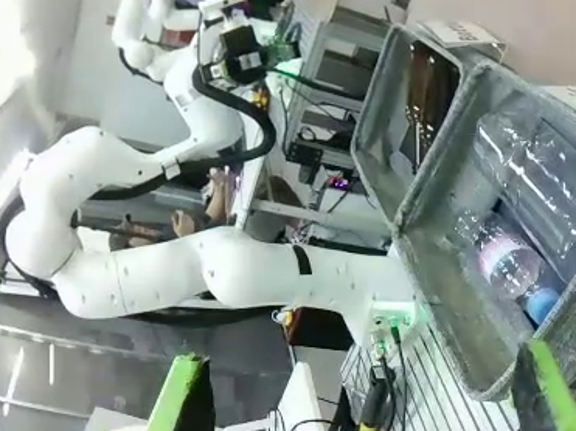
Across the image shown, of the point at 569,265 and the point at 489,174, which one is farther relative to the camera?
the point at 489,174

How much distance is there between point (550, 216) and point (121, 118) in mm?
5494

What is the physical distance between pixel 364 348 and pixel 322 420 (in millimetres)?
194

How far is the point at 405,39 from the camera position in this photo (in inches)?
32.80

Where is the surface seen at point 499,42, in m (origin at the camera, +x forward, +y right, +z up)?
(0.651, 0.261, 0.218)

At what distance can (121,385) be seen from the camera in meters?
3.348

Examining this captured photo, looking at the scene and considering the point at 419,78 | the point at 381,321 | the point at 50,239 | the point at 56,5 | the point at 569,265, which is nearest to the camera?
the point at 569,265

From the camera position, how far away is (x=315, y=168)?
2.374m

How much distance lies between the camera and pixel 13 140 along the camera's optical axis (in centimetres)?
408.8

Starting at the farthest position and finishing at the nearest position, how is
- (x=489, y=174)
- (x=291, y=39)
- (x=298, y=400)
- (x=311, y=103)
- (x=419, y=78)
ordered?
(x=291, y=39) → (x=311, y=103) → (x=298, y=400) → (x=419, y=78) → (x=489, y=174)

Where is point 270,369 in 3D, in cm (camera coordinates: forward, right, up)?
(387.6, -13.1, -108.2)

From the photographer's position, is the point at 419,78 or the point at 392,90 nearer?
the point at 419,78

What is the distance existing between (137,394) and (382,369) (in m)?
2.730

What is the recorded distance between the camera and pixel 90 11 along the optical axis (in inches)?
198.38

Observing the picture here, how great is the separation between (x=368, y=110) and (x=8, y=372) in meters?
3.037

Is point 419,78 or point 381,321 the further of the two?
point 381,321

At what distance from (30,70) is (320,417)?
13.057 feet

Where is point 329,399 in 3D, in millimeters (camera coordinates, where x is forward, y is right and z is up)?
(1193, 87, -403)

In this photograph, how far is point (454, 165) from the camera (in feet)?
1.977

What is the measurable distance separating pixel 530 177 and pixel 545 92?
0.418 ft

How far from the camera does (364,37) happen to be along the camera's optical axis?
252.4 cm

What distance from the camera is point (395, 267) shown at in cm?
99.6

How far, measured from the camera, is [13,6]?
10.983 feet
